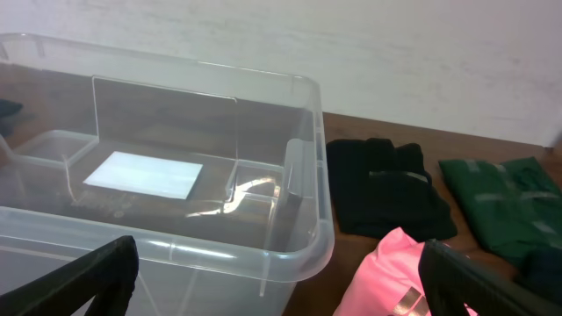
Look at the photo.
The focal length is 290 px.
In the image, the sideways direction toward the black garment at pixel (385, 197) for the gripper is right.
Compared with the jaws, the container at pixel (219, 200) is further to the left in the image.
With respect to the container at pixel (219, 200), the dark garment at pixel (507, 196) is positioned to the right in the frame.
